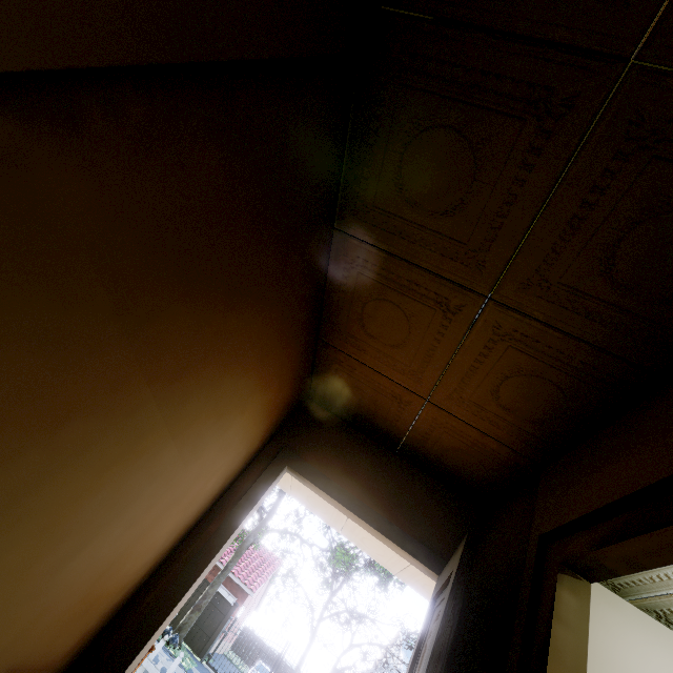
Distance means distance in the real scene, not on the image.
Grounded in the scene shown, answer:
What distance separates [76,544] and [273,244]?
159 centimetres

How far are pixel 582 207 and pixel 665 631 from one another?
326cm

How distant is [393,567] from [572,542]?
409cm

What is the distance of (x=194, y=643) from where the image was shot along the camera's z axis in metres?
17.1

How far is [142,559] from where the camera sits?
6.72ft

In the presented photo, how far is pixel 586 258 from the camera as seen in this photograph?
1.46m

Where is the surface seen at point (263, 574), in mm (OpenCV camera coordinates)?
(-5457, 17784, 25125)

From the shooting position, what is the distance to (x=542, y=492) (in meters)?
2.11

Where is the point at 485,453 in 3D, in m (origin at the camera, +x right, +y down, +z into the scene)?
(1.11, 0.87, 2.51)

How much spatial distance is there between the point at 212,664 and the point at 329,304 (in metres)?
24.9

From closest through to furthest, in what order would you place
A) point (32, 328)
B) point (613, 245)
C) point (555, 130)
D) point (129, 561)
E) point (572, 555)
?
point (32, 328), point (555, 130), point (613, 245), point (572, 555), point (129, 561)

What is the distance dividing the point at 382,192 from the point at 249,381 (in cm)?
135

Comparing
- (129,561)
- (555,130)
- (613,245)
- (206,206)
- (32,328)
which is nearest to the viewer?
(32,328)

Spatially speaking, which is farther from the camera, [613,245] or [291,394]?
[291,394]

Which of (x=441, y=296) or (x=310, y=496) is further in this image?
(x=310, y=496)

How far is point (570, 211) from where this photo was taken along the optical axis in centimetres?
140

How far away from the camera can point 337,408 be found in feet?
10.8

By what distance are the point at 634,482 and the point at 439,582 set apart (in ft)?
5.04

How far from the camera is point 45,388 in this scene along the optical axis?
3.28 feet

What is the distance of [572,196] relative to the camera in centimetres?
137

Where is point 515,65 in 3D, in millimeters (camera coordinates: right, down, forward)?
(661, -998, 1240)

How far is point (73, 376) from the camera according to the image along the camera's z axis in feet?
3.48

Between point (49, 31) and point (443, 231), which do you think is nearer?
point (49, 31)
